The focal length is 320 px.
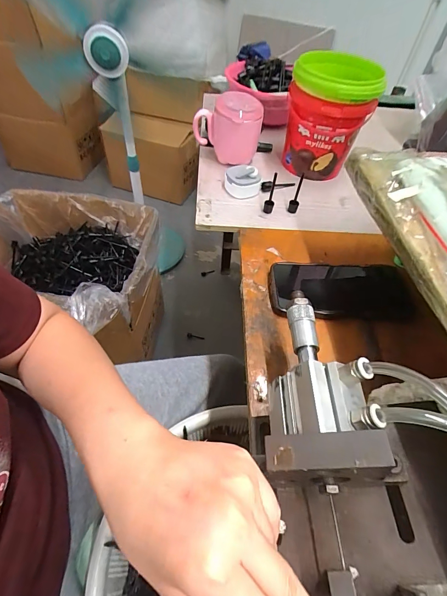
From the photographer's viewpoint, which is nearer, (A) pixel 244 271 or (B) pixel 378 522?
(B) pixel 378 522

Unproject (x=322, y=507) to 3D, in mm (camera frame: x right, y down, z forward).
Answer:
(69, 147, 223)

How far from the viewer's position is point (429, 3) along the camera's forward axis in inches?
45.59

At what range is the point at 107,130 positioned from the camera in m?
1.45

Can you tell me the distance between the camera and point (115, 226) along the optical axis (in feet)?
3.09

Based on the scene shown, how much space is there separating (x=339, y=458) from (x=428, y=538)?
0.10 meters

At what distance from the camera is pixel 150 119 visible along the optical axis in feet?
5.26

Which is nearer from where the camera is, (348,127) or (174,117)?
(348,127)

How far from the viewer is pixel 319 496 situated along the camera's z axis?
22.7 cm

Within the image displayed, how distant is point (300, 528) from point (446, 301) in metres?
0.19

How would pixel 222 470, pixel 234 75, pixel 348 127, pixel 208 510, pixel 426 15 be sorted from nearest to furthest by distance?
pixel 208 510 → pixel 222 470 → pixel 348 127 → pixel 234 75 → pixel 426 15

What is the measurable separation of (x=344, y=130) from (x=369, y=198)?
0.758 feet

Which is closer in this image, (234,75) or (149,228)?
(234,75)

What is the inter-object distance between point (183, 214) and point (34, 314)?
1466 mm

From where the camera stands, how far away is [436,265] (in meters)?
0.23

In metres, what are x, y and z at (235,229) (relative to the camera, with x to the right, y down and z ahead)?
(0.018, -0.101, 0.471)

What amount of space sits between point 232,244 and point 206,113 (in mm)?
761

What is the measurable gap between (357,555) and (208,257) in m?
1.28

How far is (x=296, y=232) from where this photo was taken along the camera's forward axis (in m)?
0.46

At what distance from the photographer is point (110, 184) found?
1.74 m

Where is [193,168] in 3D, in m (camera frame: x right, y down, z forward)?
(-0.150, -0.647, 1.594)

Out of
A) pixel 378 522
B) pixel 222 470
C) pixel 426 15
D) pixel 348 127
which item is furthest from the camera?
pixel 426 15

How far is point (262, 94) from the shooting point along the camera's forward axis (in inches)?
22.99
